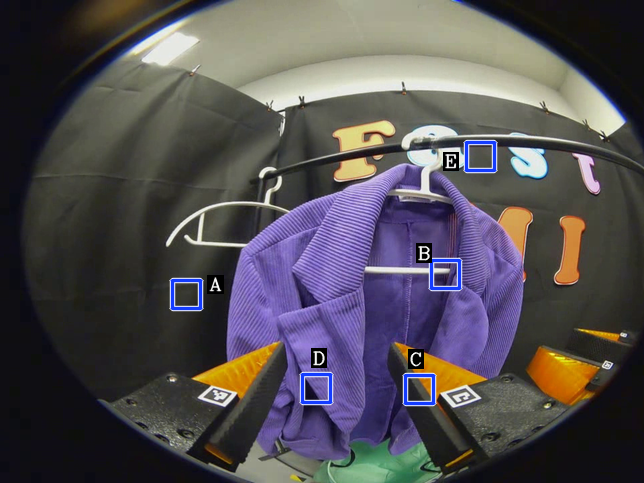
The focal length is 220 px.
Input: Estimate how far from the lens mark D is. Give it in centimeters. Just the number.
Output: 17.5
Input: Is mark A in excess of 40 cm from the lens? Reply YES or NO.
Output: YES
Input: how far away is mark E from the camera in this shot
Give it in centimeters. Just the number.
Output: 61.0
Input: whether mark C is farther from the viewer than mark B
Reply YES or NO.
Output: NO
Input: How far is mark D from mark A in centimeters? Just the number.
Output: 71.7
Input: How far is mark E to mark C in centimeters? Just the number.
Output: 91.3
